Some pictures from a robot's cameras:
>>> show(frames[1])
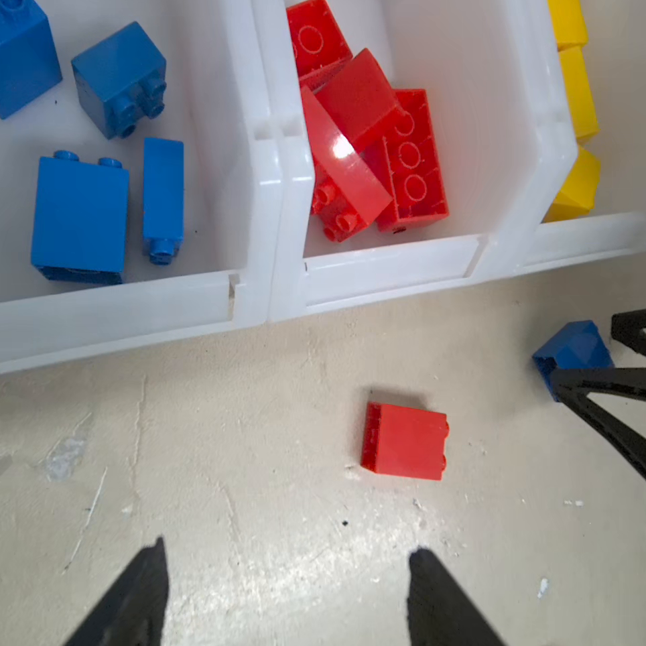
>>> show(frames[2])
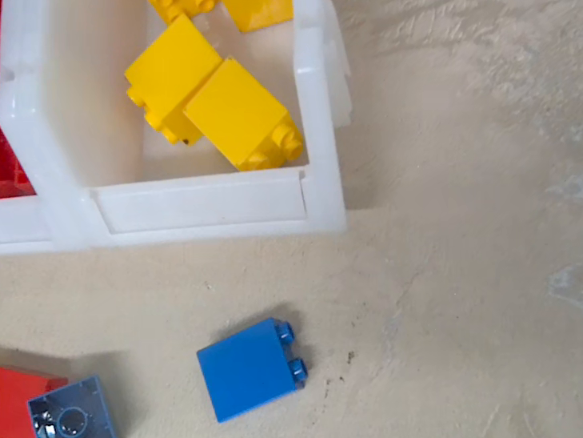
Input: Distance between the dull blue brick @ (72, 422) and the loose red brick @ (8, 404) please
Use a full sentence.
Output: The direct distance between the dull blue brick @ (72, 422) and the loose red brick @ (8, 404) works out to 4.4 centimeters.
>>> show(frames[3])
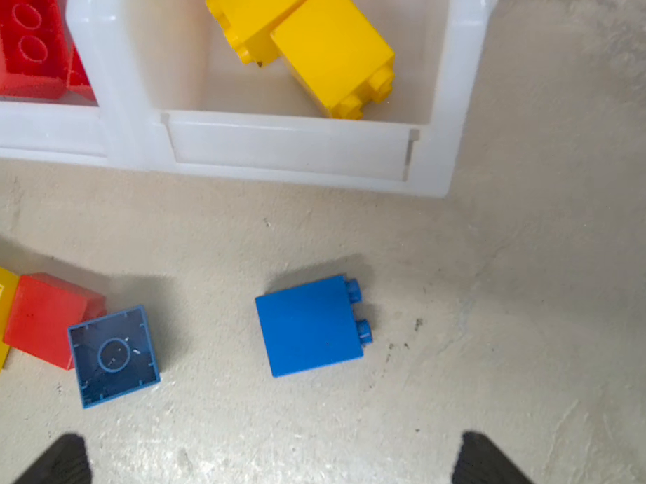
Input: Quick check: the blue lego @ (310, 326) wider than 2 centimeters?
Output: yes
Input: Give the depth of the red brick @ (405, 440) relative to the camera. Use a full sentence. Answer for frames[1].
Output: The camera is separated from the red brick @ (405, 440) by 22.5 centimeters.
